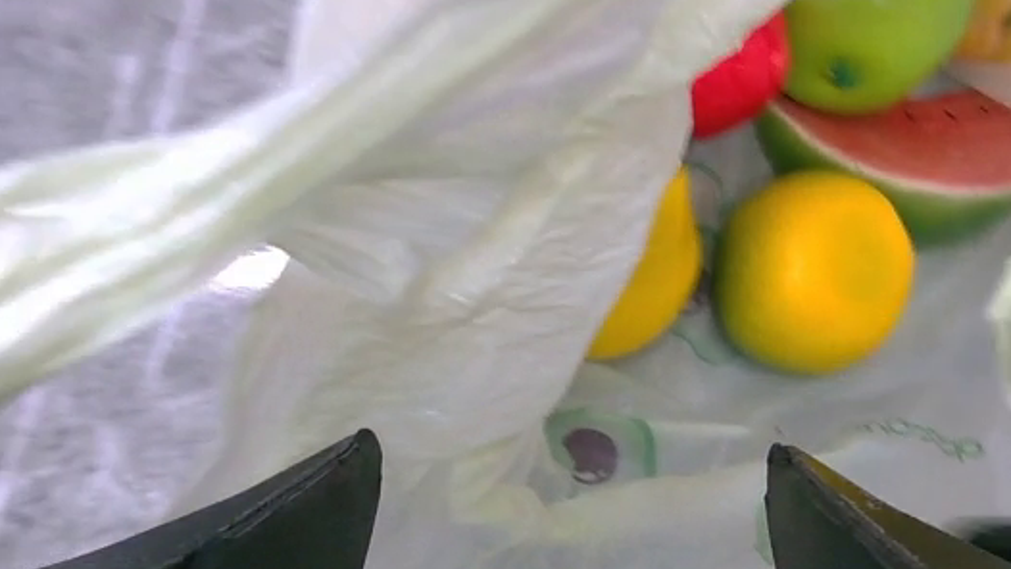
[request] How wide does the hand have to open to take the yellow round fruit seen at column 815, row 266?
[reply] For the yellow round fruit seen at column 815, row 266, the width is 2.8 inches.
